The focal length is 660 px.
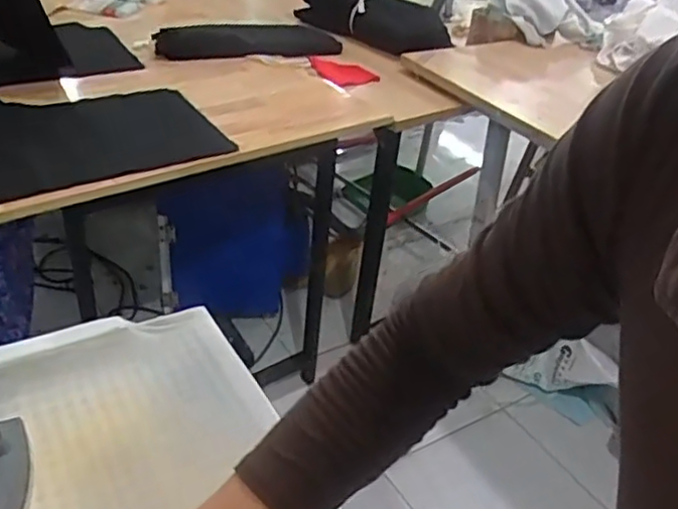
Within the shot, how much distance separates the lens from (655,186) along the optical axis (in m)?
0.28

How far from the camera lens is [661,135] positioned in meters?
0.28

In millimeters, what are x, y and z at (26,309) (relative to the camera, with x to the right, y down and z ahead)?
(-759, 135, 1626)

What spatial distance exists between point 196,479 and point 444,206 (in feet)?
6.96

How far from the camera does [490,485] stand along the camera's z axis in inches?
59.88

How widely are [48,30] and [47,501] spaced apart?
1.50m

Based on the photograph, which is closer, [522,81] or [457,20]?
[522,81]

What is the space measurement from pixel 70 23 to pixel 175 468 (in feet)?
5.12

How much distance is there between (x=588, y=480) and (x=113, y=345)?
1390 mm

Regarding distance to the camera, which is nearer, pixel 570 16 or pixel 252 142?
pixel 252 142

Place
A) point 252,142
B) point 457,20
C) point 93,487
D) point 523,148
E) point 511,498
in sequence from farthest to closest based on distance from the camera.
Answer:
point 523,148 → point 457,20 → point 511,498 → point 252,142 → point 93,487

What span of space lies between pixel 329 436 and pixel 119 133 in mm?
1144

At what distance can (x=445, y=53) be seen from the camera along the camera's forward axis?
1680 mm

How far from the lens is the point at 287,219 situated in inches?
78.32

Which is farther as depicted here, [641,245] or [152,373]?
[152,373]

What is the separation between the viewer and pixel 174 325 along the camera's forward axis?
754mm

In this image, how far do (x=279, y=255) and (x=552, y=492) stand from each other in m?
1.02

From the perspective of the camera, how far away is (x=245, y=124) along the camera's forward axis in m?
1.31

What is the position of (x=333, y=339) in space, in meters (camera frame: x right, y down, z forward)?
(-0.017, 0.285, 2.226)

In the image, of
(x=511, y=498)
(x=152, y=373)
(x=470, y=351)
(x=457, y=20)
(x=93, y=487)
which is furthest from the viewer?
(x=457, y=20)

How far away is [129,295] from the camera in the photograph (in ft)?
6.79

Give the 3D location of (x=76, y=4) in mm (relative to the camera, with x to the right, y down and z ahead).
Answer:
(-728, -692, 1853)

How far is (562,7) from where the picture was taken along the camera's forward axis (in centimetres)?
180.8
